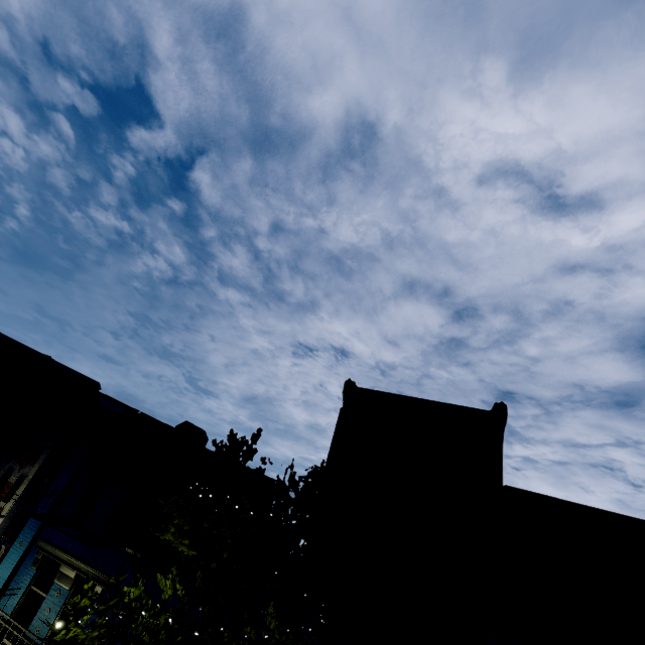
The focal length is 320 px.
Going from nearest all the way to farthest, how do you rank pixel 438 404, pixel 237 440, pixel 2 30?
pixel 237 440
pixel 438 404
pixel 2 30

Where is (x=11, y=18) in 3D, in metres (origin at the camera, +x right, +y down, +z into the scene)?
(-72.79, -71.14, 75.50)

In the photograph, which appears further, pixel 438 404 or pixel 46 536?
pixel 46 536

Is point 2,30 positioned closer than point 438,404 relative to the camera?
No

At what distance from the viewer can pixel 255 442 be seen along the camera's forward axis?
7.41m

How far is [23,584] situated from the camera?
1122cm

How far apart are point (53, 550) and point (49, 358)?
15359 mm

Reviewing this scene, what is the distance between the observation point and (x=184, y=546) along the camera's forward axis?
684 cm

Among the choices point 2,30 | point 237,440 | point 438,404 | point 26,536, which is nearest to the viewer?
point 237,440

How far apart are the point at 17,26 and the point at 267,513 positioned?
124879 mm

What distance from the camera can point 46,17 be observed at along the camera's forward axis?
78.8m

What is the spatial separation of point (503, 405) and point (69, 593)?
1542 centimetres

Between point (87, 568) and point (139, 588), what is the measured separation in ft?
17.2

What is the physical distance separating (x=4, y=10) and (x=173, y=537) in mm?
123459

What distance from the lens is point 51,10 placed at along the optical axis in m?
78.5

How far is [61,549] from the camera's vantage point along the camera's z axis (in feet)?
37.4

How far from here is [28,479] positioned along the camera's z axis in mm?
13523

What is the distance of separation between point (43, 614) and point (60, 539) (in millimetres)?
2072

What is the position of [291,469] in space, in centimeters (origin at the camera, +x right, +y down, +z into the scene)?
(-97, 463, 1017)

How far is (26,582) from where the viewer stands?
11.2 m

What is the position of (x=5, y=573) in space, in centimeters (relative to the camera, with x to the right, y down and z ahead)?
(-1113, 883, 1132)

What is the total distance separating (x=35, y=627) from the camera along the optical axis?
10367mm

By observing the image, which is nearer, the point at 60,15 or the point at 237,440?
the point at 237,440
